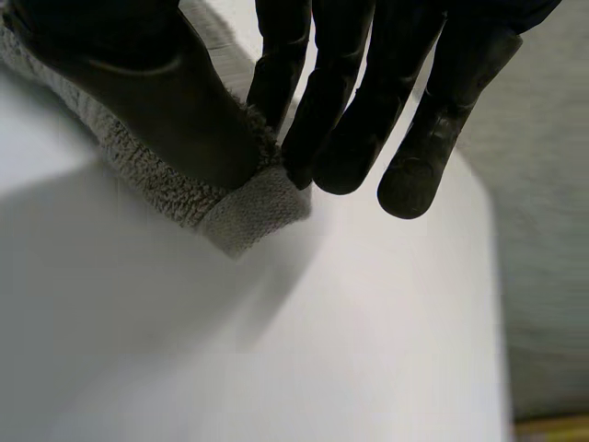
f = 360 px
depth to the spot at pixel (462, 138) (cm): 65
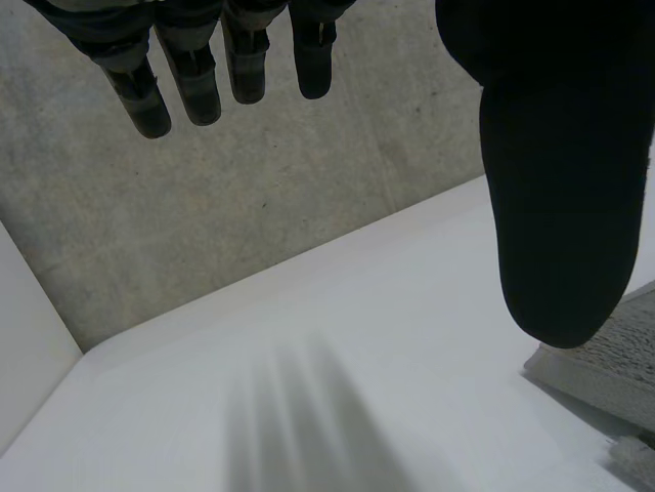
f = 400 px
depth to the spot at pixel (292, 174) (cm): 66
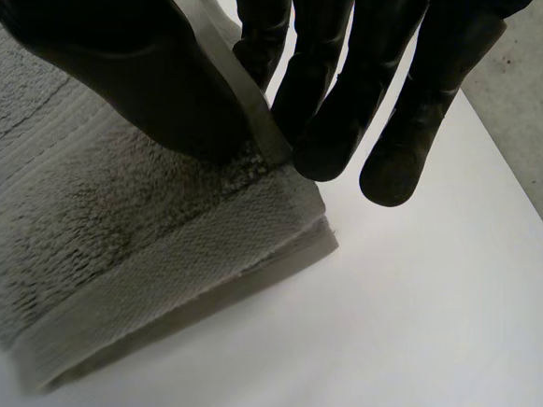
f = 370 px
depth to the spot at pixel (528, 50) (cm): 55
